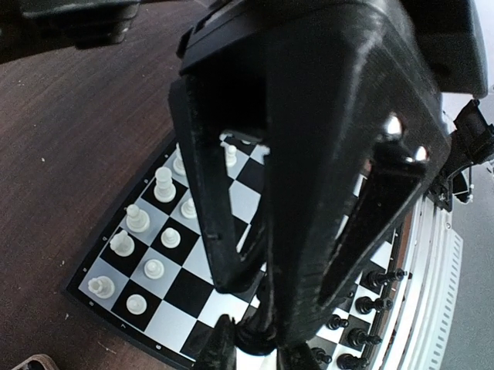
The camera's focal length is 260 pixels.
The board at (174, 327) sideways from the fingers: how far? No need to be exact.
Left: 6 centimetres
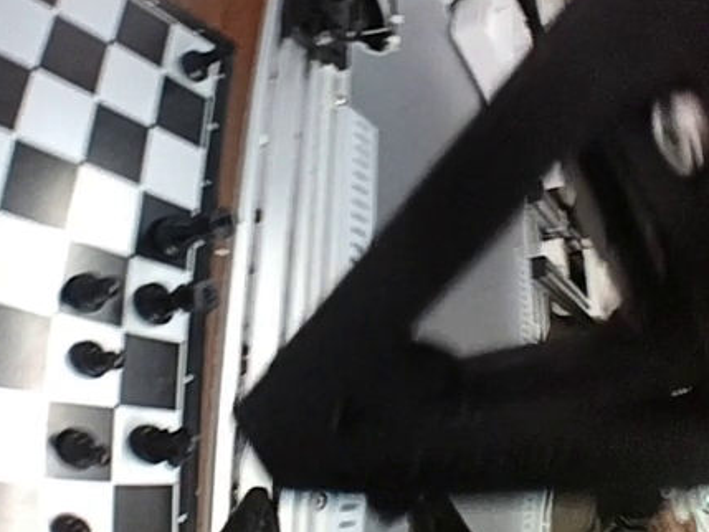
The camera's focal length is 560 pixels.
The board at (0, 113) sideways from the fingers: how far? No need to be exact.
Left: 13 centimetres
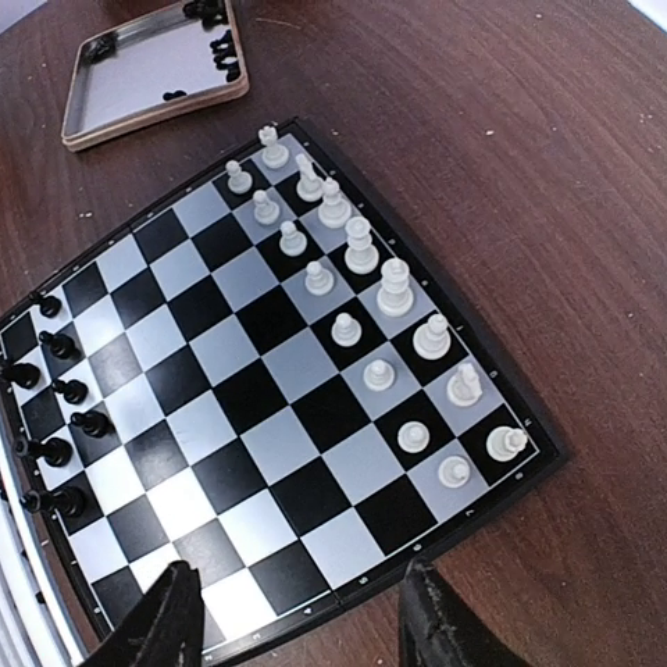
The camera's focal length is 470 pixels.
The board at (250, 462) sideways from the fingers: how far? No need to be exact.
Left: 2 centimetres
